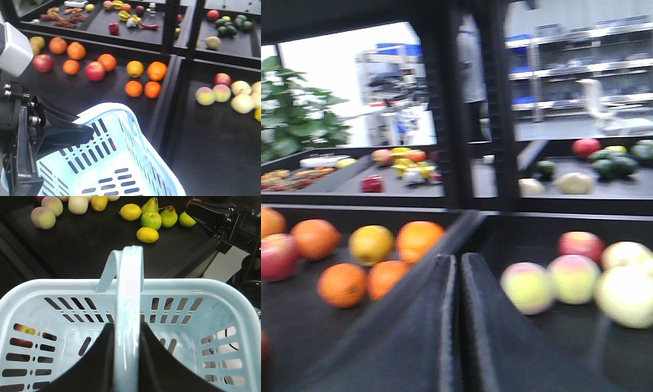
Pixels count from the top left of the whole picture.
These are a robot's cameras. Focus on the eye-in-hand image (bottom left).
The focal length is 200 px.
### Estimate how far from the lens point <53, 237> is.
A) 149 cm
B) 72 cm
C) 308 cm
B

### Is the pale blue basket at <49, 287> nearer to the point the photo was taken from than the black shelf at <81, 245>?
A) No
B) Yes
B

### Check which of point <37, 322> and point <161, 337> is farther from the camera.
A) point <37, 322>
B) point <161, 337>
B

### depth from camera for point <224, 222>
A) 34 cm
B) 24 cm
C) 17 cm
A

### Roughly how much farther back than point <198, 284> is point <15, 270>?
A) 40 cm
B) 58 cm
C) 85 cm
A

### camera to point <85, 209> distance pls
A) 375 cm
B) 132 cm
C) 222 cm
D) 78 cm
D

